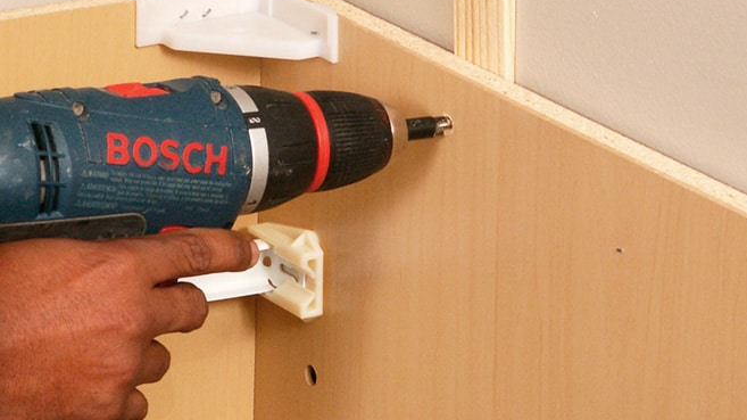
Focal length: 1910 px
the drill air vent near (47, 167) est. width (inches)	0.3
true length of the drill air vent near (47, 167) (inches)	1.5
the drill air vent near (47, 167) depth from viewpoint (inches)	31.7
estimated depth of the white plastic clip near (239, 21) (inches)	39.7
